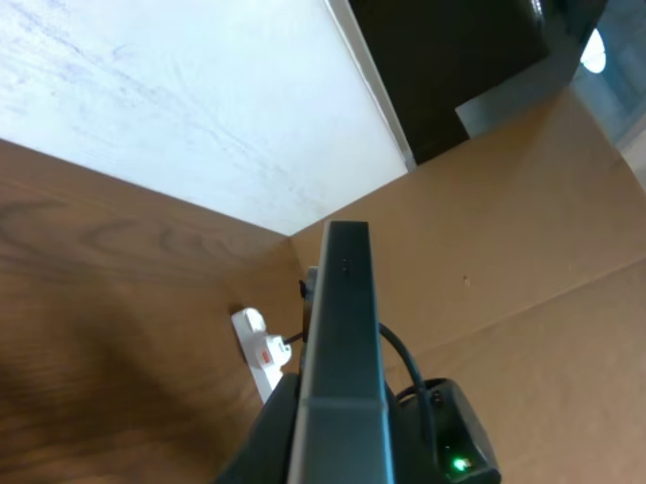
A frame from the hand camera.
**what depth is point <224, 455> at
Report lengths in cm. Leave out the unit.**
54.1

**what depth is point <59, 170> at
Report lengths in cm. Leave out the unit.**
51.4

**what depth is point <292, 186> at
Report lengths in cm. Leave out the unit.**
87.6

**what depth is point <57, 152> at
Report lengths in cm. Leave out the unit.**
51.1

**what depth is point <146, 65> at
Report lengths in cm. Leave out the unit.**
44.6

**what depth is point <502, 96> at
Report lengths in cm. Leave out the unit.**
99.1

